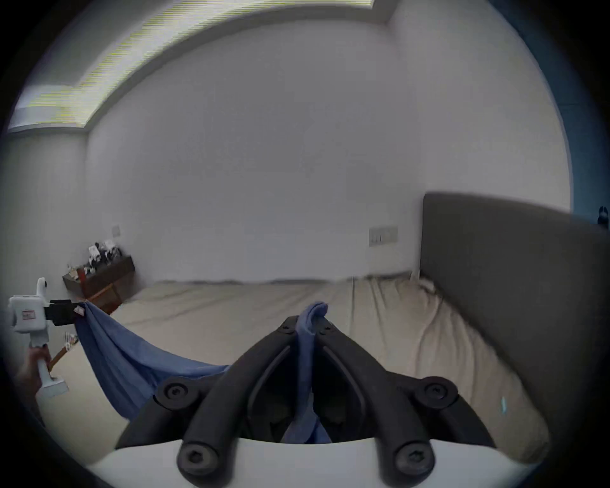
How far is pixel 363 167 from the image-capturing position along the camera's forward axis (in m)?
0.856

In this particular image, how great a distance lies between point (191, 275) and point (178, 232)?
12.58 inches

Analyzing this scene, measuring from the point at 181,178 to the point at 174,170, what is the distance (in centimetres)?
9.2

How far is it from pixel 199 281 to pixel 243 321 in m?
0.627

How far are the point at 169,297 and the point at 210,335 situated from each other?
1.785 feet

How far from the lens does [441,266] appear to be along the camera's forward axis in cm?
74.0

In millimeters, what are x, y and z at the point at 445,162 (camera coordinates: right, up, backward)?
(797, 465, -753)

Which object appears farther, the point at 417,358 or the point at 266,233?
the point at 266,233

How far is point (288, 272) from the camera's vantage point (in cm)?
105.1

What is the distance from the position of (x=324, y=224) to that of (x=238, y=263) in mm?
565

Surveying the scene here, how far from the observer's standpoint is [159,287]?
3.409 feet

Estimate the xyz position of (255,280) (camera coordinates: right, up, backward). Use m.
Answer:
(-0.304, -0.225, -1.081)

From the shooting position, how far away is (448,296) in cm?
66.8

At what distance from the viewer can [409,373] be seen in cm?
38.5

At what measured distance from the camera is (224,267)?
106.9cm

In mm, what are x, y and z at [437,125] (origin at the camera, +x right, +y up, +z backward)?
(756, 680, -693)

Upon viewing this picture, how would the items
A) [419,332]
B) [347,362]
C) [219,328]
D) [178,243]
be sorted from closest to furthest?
[347,362] → [419,332] → [219,328] → [178,243]

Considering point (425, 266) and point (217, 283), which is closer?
point (425, 266)

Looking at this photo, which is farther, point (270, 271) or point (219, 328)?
point (270, 271)

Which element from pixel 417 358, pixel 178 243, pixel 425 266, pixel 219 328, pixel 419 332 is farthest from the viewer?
pixel 178 243

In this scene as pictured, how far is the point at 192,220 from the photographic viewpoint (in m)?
0.987

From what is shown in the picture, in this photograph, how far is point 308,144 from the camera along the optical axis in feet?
2.753

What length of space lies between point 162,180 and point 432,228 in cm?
167.9
